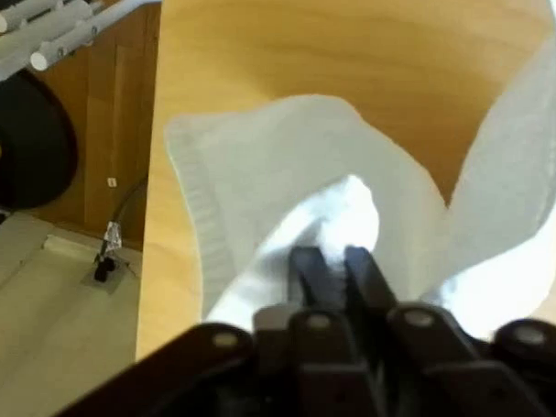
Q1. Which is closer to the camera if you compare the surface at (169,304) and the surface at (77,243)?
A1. Of the surface at (169,304) and the surface at (77,243), the lower depth value goes to the surface at (169,304).

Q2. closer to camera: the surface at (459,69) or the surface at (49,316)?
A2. Of the surface at (459,69) and the surface at (49,316), the shallower in depth is the surface at (459,69).

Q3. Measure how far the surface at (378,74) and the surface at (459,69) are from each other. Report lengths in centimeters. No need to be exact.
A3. distance from the surface at (378,74) to the surface at (459,69) is roughly 4 centimeters

